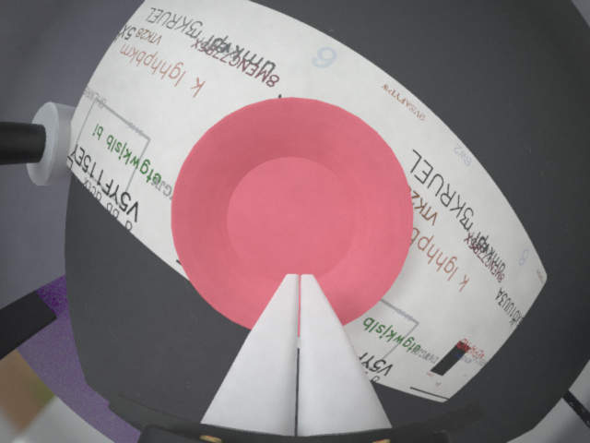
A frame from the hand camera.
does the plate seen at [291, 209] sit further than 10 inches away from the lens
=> No
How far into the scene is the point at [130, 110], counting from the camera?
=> 5.4 inches
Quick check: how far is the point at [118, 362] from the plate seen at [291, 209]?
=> 11.4 inches
